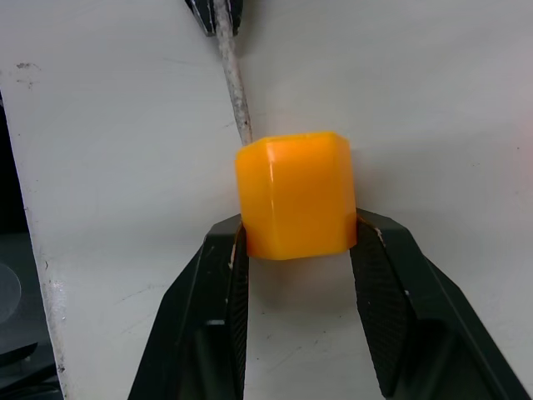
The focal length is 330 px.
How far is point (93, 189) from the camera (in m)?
0.102
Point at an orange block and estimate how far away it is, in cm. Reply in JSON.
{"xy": [295, 179], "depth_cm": 7.8}
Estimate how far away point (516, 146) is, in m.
0.104
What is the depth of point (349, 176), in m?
0.086
